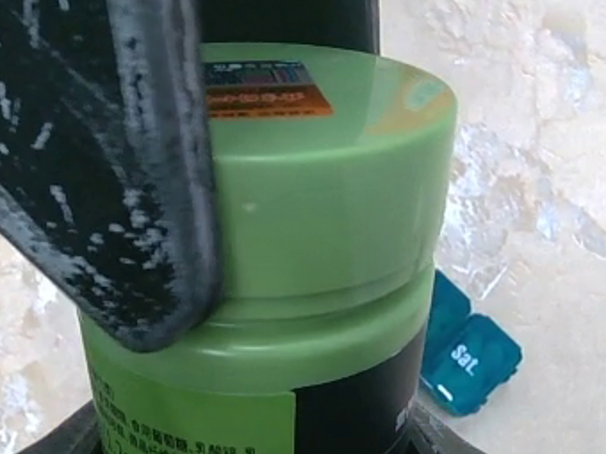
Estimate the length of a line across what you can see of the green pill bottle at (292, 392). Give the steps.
True span: about 4.4 cm
Edges: (88, 362), (407, 409)
Span in pixels = sqrt((407 - 88)^2 + (409 - 362)^2) = 322 px
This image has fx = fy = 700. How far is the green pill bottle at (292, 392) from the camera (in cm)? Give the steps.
Distance from the camera = focal length * true span / span in pixels = 700 * 4.4 / 322 = 9.6 cm
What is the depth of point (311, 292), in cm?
7.6
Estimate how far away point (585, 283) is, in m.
0.318
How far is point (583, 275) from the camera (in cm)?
31.9
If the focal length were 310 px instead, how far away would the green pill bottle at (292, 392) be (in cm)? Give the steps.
Distance from the camera = focal length * true span / span in pixels = 310 * 4.4 / 322 = 4.2 cm
